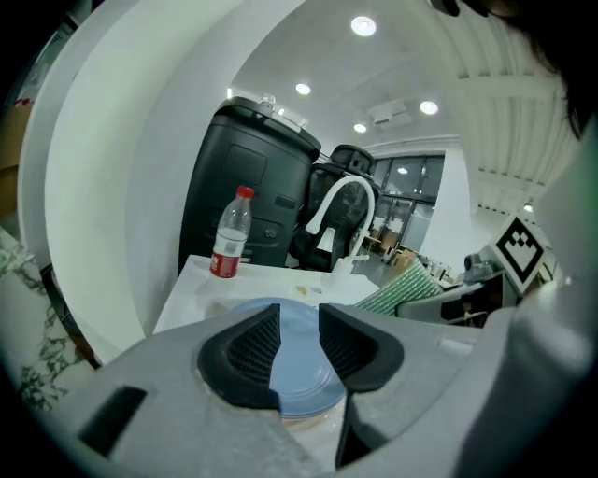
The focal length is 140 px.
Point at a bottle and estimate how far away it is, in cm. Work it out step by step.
Pixel: (235, 221)
Edge pixels: (217, 228), (247, 235)
Apparent size = √((247 - 217)² + (235 - 228)²) = 31 px
Physical size ≈ 6.1 cm
Distance from the camera = focal length · physical size / apparent size = 140 · 6.1 / 31 = 27.5 cm
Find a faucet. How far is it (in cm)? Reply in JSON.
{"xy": [343, 266], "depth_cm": 43.4}
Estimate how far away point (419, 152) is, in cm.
368.4
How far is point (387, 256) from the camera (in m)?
3.890
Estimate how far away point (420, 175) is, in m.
3.985
